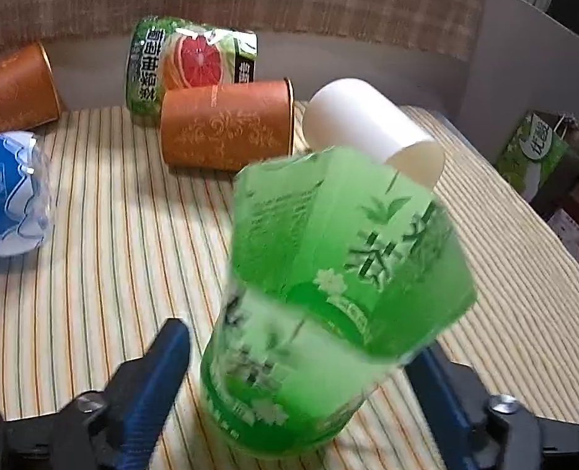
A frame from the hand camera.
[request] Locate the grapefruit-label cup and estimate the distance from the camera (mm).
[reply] (191, 66), 254mm
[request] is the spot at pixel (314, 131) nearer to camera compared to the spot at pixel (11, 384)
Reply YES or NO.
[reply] NO.
